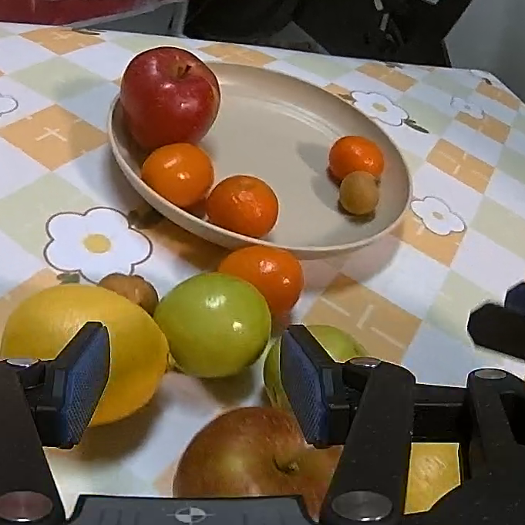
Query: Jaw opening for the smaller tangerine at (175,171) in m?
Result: 0.037 m
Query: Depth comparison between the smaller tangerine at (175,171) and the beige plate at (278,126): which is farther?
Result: The beige plate
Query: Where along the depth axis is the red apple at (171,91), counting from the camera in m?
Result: 0.327 m
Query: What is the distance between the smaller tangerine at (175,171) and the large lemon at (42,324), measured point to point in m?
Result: 0.134 m
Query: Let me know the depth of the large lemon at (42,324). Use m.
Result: 0.195 m
